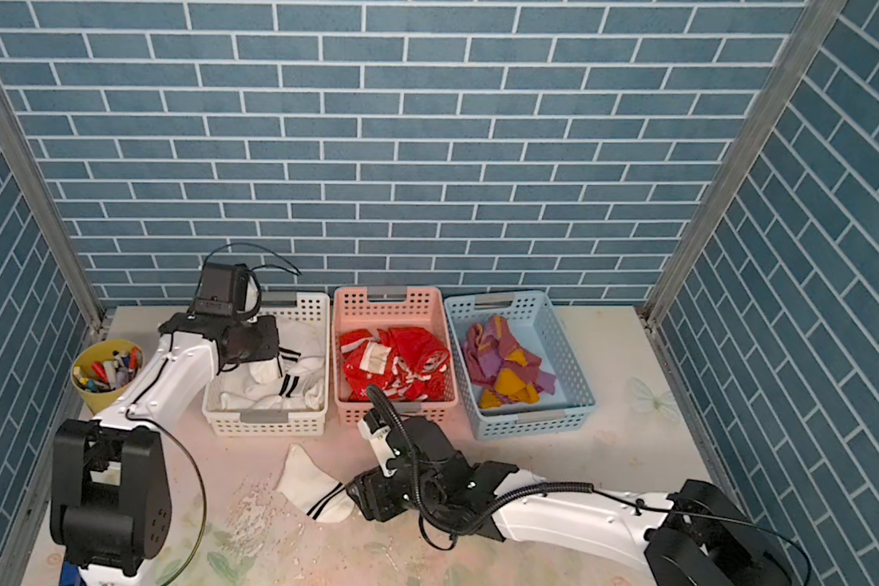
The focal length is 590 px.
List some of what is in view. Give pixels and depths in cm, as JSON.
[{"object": "purple striped sock front", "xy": [505, 374], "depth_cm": 105.0}, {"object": "blue plastic basket", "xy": [529, 317], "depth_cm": 119.7}]
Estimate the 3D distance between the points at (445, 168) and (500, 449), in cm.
49.7
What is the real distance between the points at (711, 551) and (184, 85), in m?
0.912
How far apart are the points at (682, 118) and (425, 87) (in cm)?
42.4
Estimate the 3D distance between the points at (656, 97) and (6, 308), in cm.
109.1
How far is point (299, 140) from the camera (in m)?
0.972
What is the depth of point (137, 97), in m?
0.916
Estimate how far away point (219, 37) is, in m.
0.846
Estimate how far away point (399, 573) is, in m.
0.889
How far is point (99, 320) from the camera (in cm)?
125.4
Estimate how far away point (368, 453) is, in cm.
102.9
